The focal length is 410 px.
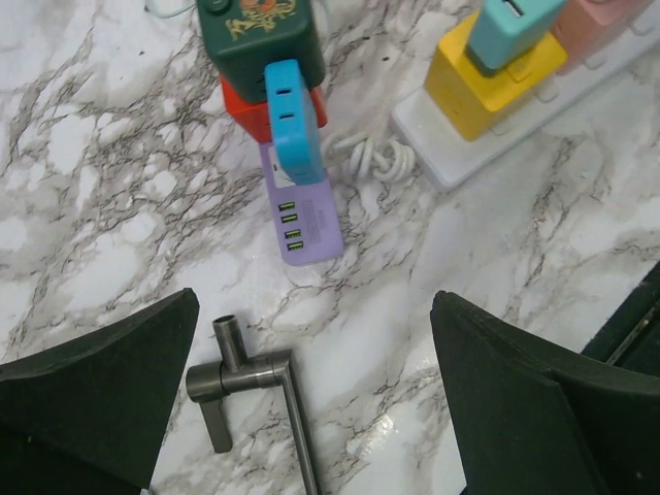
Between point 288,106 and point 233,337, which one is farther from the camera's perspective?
point 233,337

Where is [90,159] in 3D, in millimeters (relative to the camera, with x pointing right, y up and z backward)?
(-218, 84, -360)

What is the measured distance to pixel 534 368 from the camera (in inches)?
3.10

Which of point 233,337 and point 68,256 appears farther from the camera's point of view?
point 68,256

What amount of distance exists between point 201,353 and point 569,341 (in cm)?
30.4

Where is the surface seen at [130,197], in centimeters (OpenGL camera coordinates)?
(-17.9, 4.9, -35.6)

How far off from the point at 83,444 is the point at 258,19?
19.1 cm

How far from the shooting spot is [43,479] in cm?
7.2

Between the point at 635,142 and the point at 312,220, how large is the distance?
0.268 meters

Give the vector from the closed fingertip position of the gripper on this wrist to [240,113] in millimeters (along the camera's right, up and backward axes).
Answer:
(-54, 109, -114)

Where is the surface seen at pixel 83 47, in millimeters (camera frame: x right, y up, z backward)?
(-228, 187, -364)

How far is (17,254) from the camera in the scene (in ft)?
1.191

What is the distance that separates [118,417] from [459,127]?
280mm

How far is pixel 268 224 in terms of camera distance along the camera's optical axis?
1.131ft

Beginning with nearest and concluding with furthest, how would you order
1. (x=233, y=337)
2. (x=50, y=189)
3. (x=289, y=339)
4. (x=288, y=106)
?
(x=288, y=106) → (x=233, y=337) → (x=289, y=339) → (x=50, y=189)

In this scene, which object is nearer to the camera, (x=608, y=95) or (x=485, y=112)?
(x=485, y=112)

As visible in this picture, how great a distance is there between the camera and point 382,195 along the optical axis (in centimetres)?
33.8

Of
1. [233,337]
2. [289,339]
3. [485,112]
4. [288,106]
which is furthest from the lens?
[289,339]

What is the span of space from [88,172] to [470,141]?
1.079 ft

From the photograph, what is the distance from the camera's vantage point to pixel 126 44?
0.361 meters

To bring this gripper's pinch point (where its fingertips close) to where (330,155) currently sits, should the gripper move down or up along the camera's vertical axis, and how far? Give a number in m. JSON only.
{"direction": "up", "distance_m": 0.089}

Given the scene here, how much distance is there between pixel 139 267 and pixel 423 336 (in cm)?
25.1

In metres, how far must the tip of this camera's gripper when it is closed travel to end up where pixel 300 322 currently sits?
0.196

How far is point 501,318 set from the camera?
32.6 cm

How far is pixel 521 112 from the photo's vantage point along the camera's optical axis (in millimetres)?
299

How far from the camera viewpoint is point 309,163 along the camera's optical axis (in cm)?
20.4

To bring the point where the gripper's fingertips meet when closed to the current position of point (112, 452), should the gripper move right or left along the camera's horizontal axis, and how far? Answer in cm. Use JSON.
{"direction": "left", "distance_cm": 4.4}
